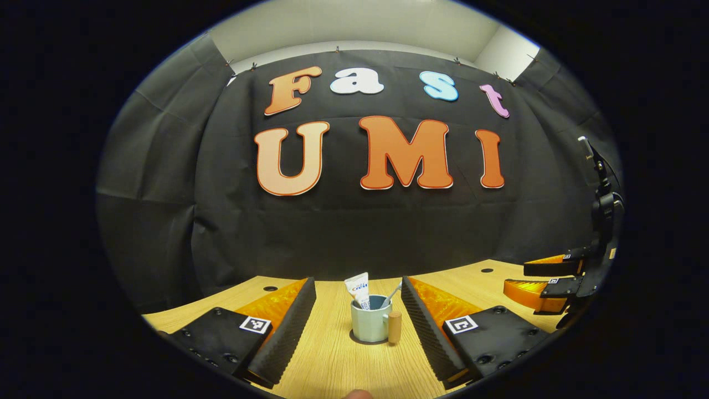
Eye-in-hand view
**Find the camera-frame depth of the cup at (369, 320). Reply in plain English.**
It's about 0.247 m away.

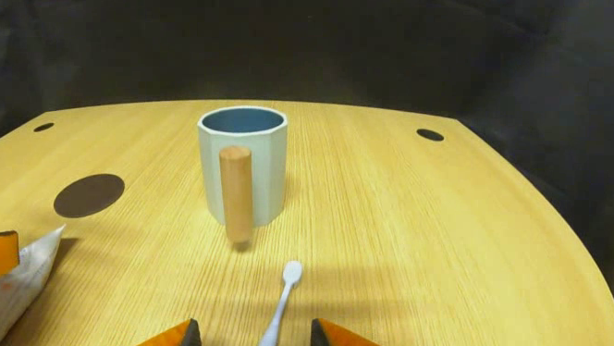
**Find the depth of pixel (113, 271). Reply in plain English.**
It's about 0.176 m away.

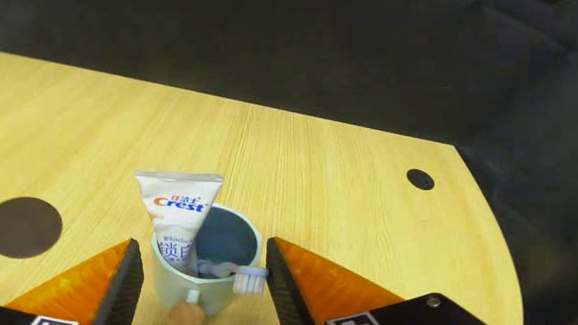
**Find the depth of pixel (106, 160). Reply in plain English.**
It's about 0.330 m away.

